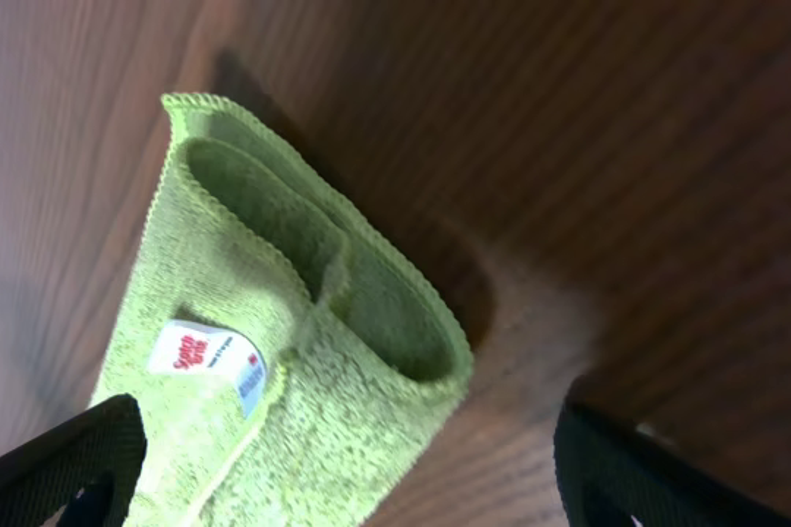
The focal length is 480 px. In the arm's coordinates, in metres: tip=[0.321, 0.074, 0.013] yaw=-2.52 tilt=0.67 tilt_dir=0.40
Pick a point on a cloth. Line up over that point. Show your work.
Cloth: pixel (268, 264)
Where the gripper would land: (348, 434)
Gap right in the image ≈ -0.023 m
Gap up in the image ≈ 0.031 m
Image right, in the arm's axes = (cos(yaw), sin(yaw)) = (cos(-2.52), sin(-2.52)) = (-0.813, -0.582)
Image up, in the arm's axes = (-sin(yaw), cos(yaw)) = (0.582, -0.813)
Move = gap right × image right + gap up × image up = -0.023 × (-0.813, -0.582) + 0.031 × (0.582, -0.813) = (0.037, -0.012) m
Target = tip + move = (0.321, 0.074) + (0.037, -0.012) = (0.358, 0.062) m
Length of the move = √(0.037² + (-0.012)²) = 0.039 m
Already lined up (within 0.02 m)? 0.039 ≥ 0.02, so no
